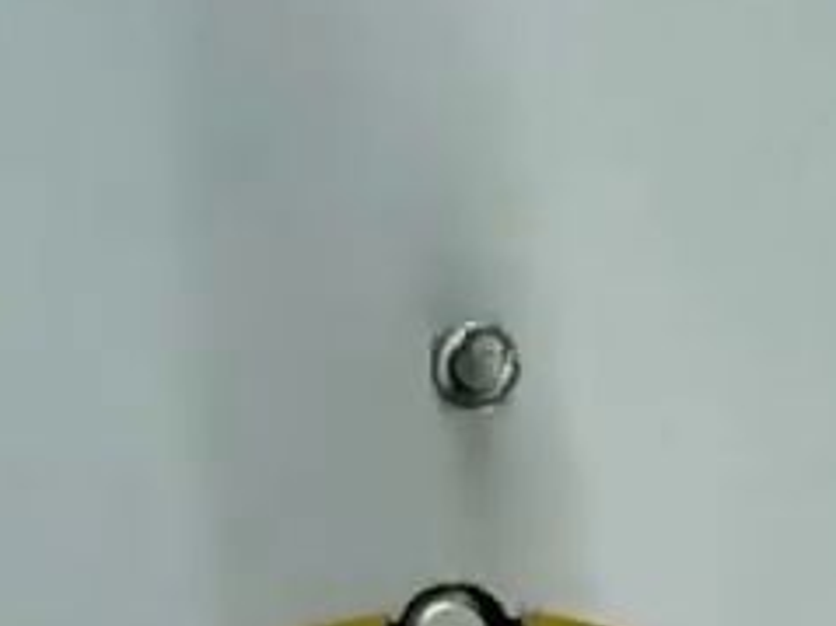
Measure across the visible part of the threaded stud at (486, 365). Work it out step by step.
Actual span ≈ 2.1 cm
Endpoints: (431, 365), (519, 365)
Span in the image = 519 - 431 = 88 px
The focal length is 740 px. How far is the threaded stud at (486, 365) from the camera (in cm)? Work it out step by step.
Distance from the camera = focal length × actual span / span in the image = 740 × 2.1 / 88 = 17.7 cm
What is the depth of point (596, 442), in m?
0.174
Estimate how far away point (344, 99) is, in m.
0.187
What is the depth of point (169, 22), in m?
0.193
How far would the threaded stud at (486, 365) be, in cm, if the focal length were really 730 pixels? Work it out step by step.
Distance from the camera = focal length × actual span / span in the image = 730 × 2.1 / 88 = 17.4 cm
